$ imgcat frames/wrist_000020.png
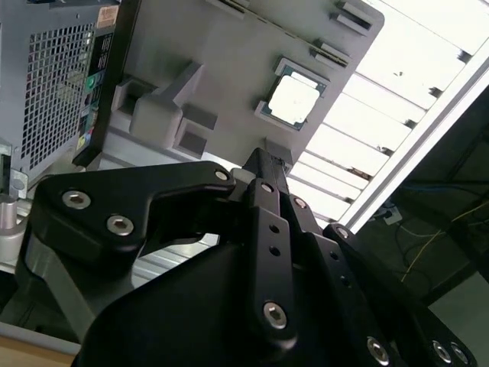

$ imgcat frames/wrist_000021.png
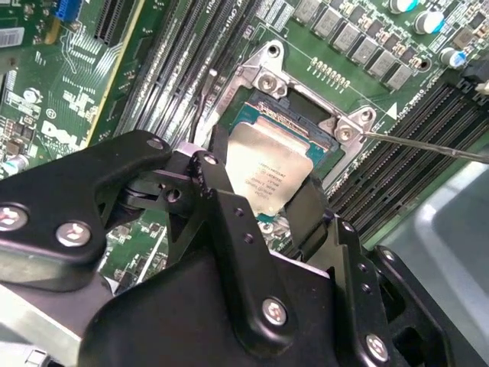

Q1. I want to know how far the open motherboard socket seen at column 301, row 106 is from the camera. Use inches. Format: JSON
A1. {"value_in": 6}

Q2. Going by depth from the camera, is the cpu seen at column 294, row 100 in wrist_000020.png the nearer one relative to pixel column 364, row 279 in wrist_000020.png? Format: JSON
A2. {"value": false}

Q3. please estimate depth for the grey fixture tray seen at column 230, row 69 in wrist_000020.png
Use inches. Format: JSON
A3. {"value_in": 12}

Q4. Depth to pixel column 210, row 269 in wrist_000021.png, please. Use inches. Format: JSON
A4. {"value_in": 3}

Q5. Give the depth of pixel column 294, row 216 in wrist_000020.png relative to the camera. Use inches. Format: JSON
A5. {"value_in": 5}

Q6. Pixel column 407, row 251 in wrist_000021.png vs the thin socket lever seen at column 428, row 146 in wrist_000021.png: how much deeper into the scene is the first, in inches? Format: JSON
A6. {"value_in": 2}

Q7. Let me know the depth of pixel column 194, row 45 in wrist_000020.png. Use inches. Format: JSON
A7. {"value_in": 12}

